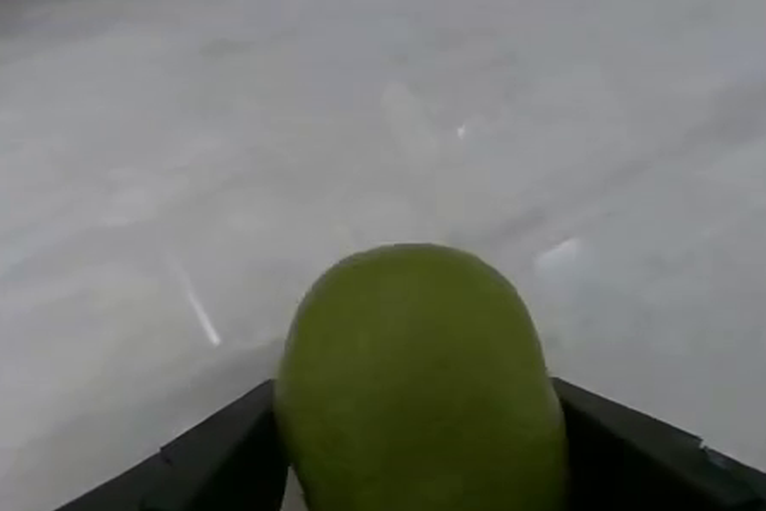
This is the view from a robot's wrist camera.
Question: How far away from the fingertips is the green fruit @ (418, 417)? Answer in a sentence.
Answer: Right now, the green fruit @ (418, 417) is 0.029 m from the gripper tips.

